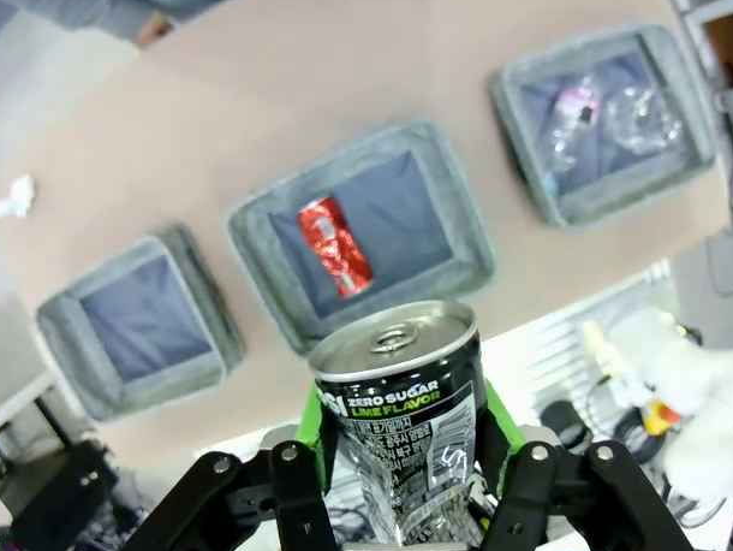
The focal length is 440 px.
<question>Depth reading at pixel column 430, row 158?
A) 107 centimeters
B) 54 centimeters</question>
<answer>B</answer>
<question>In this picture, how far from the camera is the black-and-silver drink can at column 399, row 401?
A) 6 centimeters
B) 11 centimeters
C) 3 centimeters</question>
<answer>B</answer>
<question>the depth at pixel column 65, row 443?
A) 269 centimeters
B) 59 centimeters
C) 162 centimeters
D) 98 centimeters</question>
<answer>C</answer>
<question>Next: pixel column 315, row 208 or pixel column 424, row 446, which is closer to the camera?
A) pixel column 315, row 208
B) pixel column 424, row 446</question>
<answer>B</answer>
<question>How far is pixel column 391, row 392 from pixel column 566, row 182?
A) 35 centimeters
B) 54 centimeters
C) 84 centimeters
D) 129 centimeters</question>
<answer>B</answer>
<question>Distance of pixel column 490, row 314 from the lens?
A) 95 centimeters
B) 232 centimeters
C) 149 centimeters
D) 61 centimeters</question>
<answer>D</answer>
